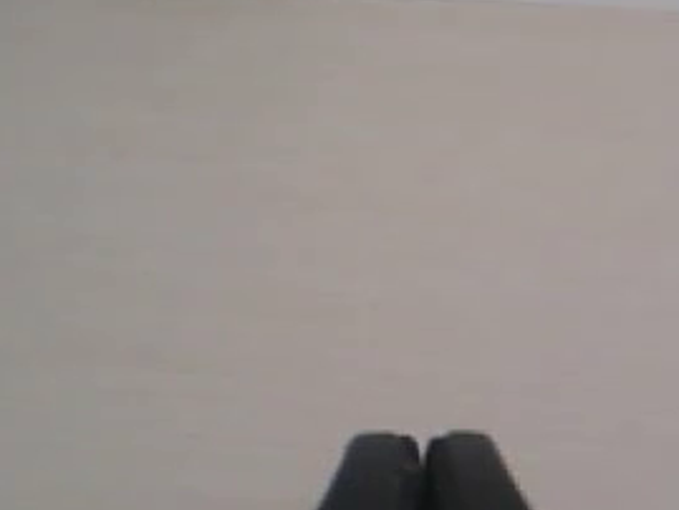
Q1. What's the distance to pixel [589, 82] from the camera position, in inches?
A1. Approx. 24.4 in.

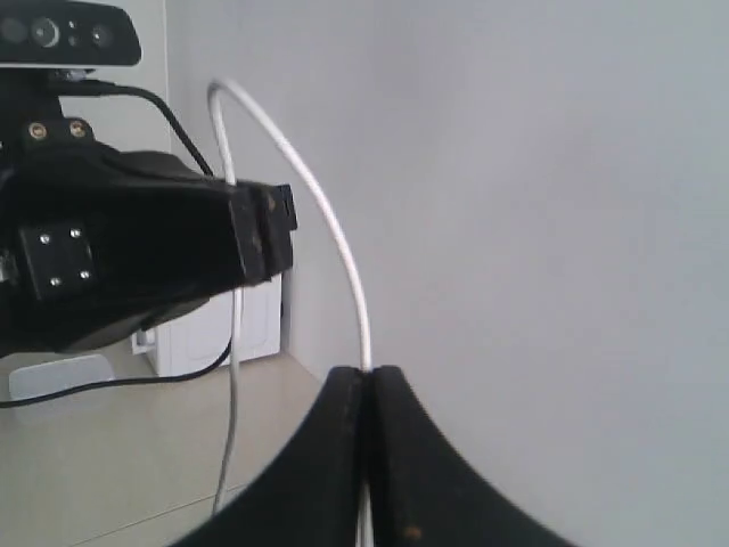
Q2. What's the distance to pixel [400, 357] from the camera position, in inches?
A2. Approx. 40.2 in.

